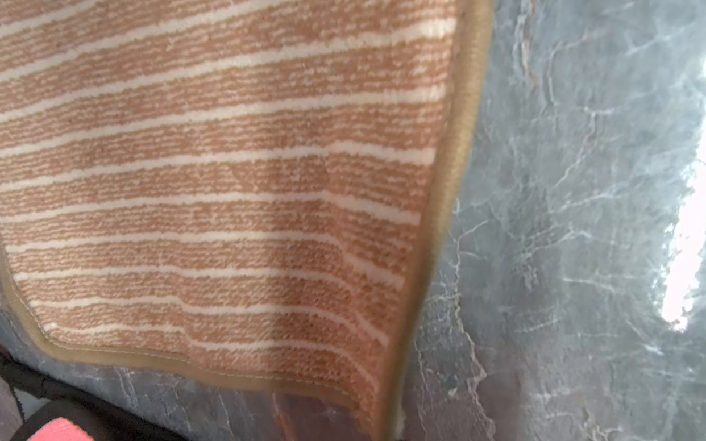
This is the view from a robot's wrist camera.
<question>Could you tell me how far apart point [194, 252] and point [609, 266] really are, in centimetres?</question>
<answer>13.7</answer>
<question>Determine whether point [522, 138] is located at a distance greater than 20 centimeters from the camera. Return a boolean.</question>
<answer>False</answer>
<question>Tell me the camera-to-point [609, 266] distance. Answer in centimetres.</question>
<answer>9.5</answer>
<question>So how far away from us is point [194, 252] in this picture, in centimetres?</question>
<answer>14.8</answer>
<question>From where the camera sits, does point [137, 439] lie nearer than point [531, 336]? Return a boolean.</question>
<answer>False</answer>
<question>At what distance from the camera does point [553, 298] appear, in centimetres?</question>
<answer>10.2</answer>
